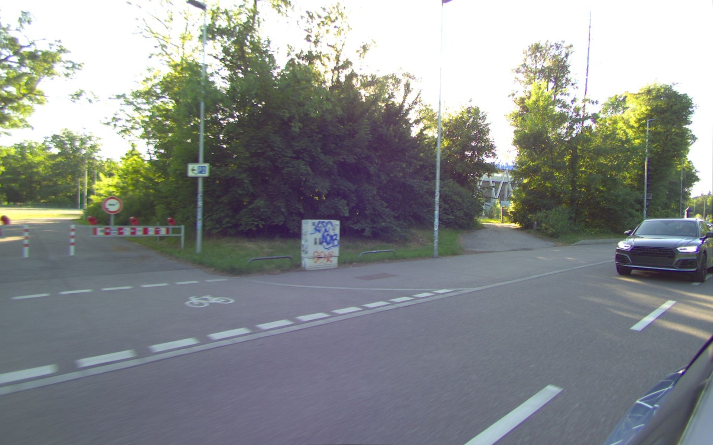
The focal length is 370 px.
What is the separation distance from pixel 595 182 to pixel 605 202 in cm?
172

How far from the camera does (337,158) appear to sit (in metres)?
18.6

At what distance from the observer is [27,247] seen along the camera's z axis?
13.6m

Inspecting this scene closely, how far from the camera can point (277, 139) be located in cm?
1481

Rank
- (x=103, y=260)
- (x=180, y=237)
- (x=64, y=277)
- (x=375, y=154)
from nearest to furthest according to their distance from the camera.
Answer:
(x=64, y=277) < (x=103, y=260) < (x=180, y=237) < (x=375, y=154)

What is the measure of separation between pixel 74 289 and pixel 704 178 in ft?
297

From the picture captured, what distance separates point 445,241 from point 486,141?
47.8ft

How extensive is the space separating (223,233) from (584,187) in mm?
29987

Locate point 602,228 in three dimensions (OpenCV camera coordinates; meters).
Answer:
(20.42, 0.86, 30.07)

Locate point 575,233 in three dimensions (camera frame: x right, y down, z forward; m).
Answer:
(16.23, 1.05, 26.78)

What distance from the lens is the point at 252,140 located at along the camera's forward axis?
561 inches

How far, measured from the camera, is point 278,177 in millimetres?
15175

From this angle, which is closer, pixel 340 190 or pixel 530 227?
pixel 340 190

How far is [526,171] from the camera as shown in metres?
31.5

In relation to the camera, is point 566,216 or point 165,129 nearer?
point 165,129

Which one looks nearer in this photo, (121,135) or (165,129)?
(165,129)

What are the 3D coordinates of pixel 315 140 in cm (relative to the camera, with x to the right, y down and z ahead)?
(-157, -327, 1615)

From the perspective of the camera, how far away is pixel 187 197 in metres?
15.8

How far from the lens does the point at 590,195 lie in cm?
3052

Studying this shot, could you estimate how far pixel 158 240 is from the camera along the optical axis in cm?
1756

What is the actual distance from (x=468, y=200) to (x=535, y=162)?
6815 mm

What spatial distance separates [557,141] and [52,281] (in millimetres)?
30603

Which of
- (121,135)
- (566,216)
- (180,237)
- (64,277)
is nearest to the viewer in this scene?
(64,277)
